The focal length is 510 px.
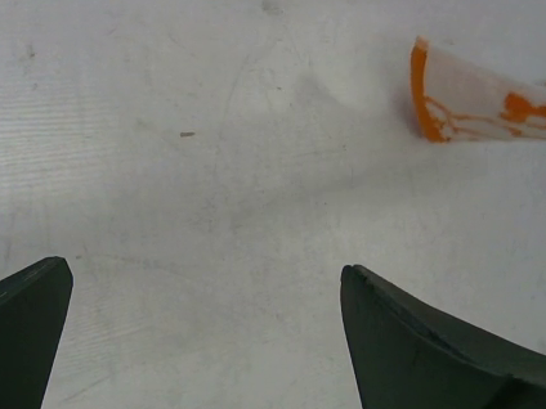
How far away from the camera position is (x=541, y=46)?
1.893 feet

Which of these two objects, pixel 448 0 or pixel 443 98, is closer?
pixel 443 98

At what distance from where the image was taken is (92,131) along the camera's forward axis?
1.167ft

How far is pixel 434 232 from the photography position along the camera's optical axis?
20.21 inches

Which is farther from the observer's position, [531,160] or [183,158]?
[531,160]

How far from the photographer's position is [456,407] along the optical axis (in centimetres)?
7.8

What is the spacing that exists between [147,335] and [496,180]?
39.0cm

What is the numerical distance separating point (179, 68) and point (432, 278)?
1.036ft

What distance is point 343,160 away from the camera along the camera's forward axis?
460 millimetres

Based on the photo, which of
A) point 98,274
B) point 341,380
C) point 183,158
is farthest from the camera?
point 341,380

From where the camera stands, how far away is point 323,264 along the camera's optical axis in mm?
454

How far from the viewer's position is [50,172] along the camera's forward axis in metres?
0.343

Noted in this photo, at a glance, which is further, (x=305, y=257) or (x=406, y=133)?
(x=406, y=133)

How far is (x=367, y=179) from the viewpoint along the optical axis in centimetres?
47.3

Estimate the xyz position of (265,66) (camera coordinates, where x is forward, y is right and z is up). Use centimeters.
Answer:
(42.1, -0.7, 11.4)

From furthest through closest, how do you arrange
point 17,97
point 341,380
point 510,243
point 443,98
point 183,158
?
point 510,243
point 341,380
point 443,98
point 183,158
point 17,97

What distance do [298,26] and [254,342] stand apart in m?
0.269

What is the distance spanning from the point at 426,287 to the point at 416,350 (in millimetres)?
438

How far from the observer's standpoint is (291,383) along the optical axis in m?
0.442

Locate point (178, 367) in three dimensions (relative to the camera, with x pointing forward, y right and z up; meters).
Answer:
(0.392, -0.075, -0.129)

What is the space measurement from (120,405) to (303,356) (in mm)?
162

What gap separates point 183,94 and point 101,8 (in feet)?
0.279

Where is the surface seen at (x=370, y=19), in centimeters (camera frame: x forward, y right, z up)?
(46.9, 8.6, 16.6)
